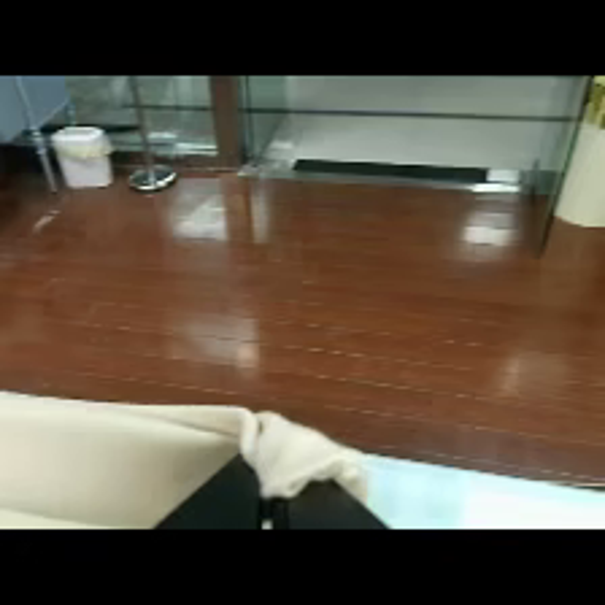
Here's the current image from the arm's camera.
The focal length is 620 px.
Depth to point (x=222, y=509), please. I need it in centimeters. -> Approximately 13.9 cm.
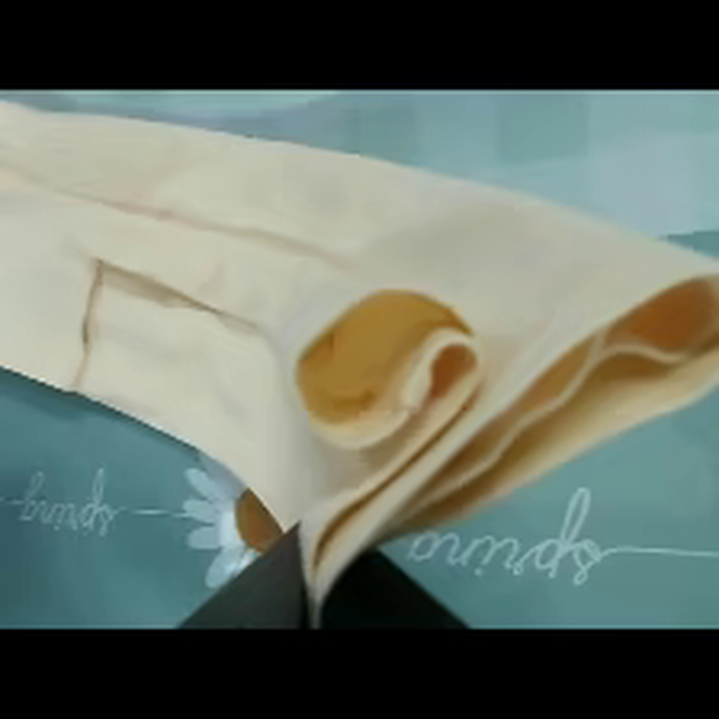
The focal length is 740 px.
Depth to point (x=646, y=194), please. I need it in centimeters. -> Approximately 30.6 cm.
